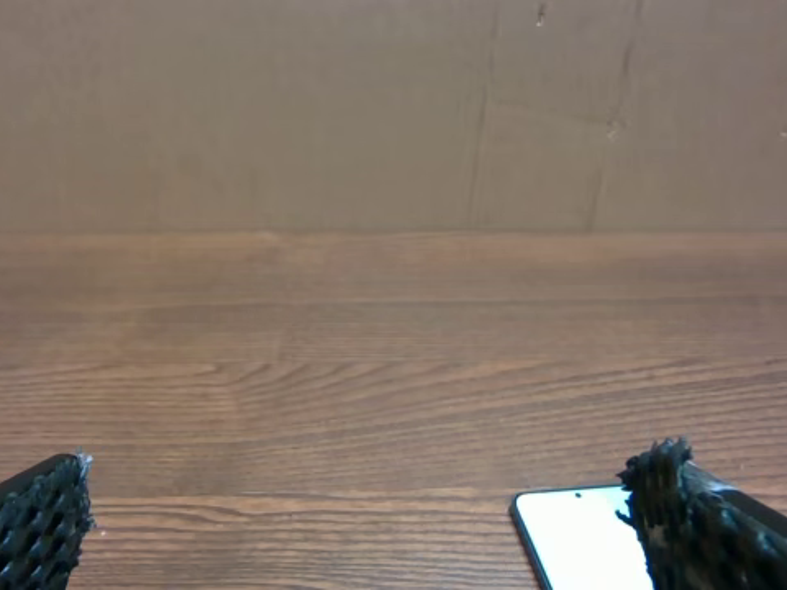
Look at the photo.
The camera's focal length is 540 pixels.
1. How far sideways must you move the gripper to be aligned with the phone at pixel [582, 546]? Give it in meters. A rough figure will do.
0.12m right
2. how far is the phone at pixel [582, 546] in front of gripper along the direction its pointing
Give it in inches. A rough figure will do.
About 5in
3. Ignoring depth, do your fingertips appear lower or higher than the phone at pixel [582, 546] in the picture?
Higher
